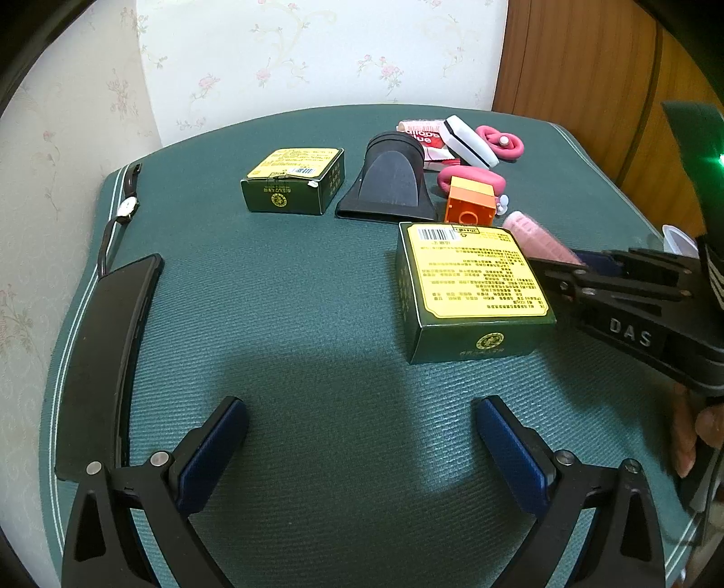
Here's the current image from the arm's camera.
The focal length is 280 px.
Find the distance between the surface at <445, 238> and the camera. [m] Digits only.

0.125

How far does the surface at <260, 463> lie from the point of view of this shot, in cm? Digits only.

9.8

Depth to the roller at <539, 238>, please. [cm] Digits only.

14.4

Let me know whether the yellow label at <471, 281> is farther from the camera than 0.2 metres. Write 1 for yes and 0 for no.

0

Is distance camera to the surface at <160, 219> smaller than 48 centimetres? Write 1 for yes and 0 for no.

1

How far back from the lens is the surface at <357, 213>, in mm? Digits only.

183

